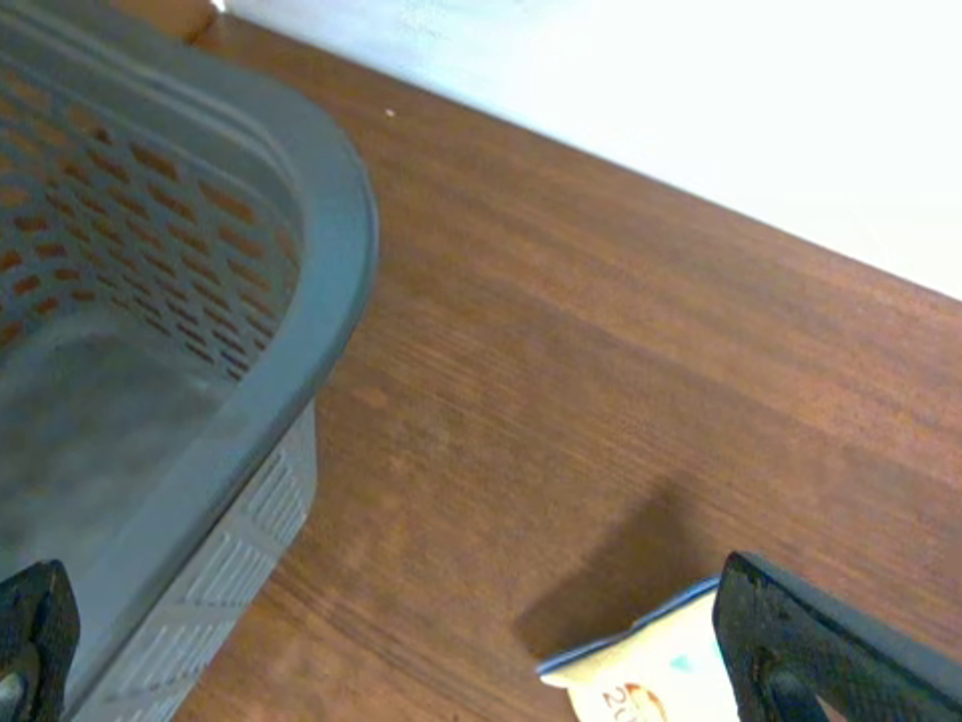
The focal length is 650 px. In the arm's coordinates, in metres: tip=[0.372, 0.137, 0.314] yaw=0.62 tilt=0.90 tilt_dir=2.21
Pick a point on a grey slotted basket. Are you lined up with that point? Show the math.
Grey slotted basket: pixel (67, 217)
Where the gripper would land, going straight down: (412, 654)
Error right in the image ~ -0.196 m
Error up in the image ~ 0.220 m
Image right, in the arm's axes = (cos(yaw), sin(yaw)) = (cos(0.62), sin(0.62)) = (0.814, 0.581)
Image up, in the arm's axes = (-sin(yaw), cos(yaw)) = (-0.581, 0.814)
Move = error right * image right + error up * image up = -0.196 * (0.814, 0.581) + 0.220 * (-0.581, 0.814) = (-0.287, 0.065) m
Goal = tip + move = (0.372, 0.137) + (-0.287, 0.065) = (0.085, 0.202) m
Distance to move = sqrt((-0.287)**2 + 0.065**2) = 0.294 m
Lined up (within 0.02 m)? 0.294 >= 0.02, so no
